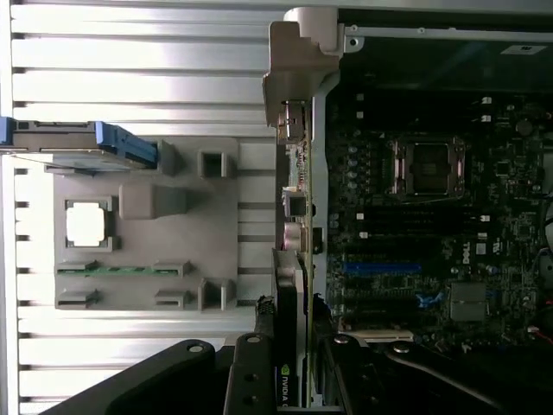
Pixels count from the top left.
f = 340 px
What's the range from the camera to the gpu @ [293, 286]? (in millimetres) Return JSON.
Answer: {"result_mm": 136}
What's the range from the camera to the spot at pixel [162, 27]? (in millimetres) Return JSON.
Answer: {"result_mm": 405}
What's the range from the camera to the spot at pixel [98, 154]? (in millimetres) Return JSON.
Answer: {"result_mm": 272}
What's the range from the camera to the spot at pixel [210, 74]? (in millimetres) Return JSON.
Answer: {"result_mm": 409}
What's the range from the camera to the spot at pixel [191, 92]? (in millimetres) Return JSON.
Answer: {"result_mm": 409}
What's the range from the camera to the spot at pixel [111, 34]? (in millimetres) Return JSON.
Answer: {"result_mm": 404}
